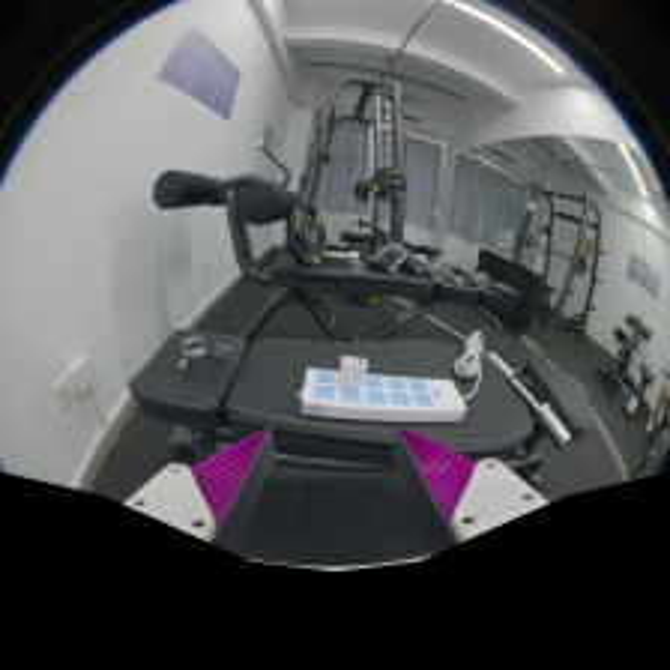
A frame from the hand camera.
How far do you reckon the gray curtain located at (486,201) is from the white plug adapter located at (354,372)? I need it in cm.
approximately 532.3 cm

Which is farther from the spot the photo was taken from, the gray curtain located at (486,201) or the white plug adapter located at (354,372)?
the gray curtain

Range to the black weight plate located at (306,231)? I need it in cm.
approximately 93.1 cm

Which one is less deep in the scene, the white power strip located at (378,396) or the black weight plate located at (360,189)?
the white power strip

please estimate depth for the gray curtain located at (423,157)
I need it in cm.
approximately 371.2 cm

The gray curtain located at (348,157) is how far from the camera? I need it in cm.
approximately 372.6 cm

